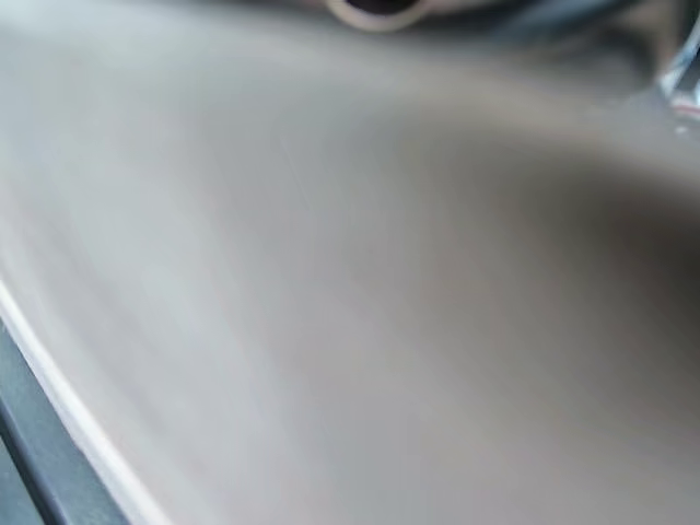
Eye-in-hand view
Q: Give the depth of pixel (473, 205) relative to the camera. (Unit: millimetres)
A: 72 mm
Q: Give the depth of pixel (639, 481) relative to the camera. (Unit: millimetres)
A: 54 mm
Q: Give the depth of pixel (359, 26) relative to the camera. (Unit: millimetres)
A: 79 mm
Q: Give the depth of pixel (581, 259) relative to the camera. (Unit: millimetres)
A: 67 mm
